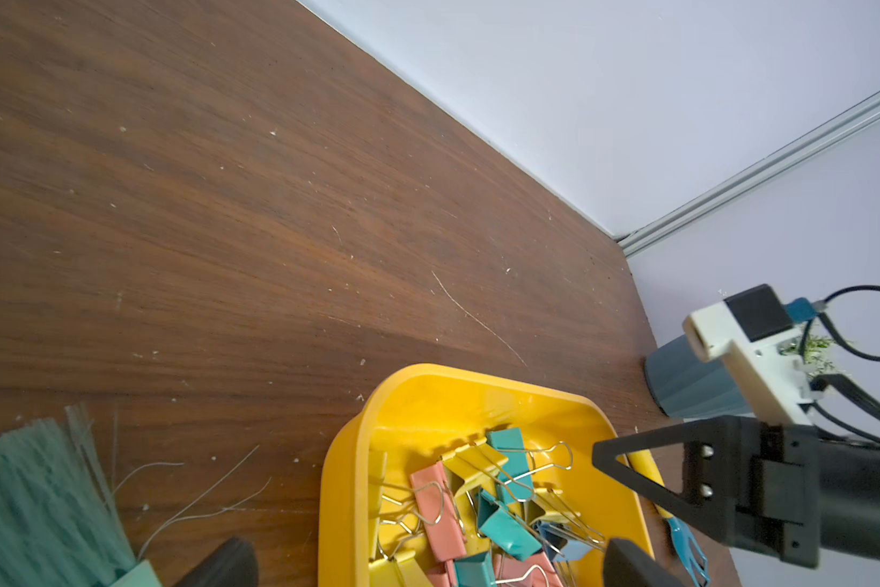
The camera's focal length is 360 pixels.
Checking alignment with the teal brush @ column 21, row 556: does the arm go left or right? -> left
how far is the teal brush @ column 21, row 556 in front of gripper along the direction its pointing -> about 1.7 cm
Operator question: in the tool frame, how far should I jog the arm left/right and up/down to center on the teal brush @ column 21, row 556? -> 13.9 cm to the left; 3.0 cm down
